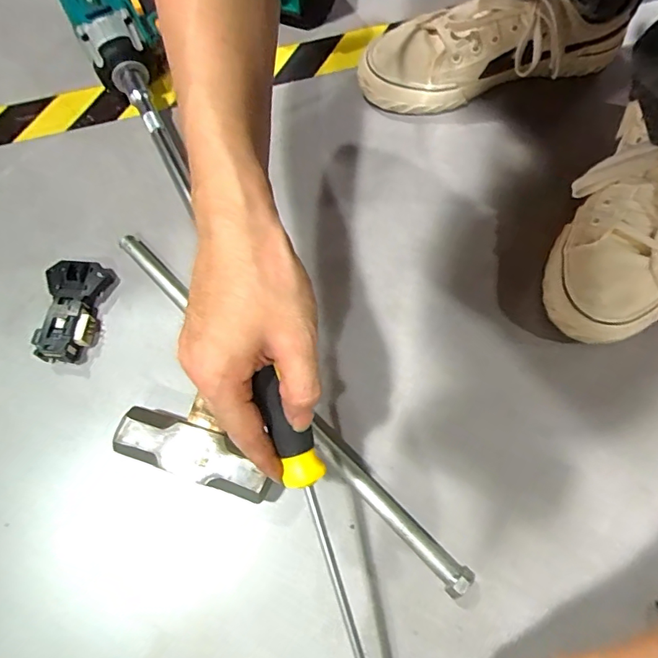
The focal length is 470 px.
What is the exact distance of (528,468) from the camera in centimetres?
36.0

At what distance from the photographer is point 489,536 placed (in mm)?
342

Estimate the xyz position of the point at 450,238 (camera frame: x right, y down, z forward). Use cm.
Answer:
(11.2, -8.4, 43.6)

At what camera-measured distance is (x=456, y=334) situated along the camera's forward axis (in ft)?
1.31

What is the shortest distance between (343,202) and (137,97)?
20.9cm

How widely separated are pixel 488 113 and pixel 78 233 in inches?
16.29

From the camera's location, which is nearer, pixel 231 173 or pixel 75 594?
pixel 231 173

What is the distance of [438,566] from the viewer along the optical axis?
325 millimetres

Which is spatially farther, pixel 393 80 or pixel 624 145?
pixel 393 80

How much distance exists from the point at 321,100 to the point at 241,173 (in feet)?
0.94

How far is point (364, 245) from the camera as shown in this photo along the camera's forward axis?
42.3cm

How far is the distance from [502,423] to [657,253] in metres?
0.18

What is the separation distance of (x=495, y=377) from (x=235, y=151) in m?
0.27

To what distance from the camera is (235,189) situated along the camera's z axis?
235mm

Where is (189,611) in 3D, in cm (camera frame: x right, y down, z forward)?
(-10.4, 21.2, 35.5)

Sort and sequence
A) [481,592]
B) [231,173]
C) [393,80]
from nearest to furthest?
1. [231,173]
2. [481,592]
3. [393,80]

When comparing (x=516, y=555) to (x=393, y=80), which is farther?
(x=393, y=80)

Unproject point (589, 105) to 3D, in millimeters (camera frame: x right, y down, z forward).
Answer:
(263, -226, 478)

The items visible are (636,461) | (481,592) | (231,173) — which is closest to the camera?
(231,173)

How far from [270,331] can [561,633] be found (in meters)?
0.30

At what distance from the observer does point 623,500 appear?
1.161ft

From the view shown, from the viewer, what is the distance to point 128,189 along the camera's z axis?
0.45 metres

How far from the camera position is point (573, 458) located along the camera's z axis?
1.206 ft
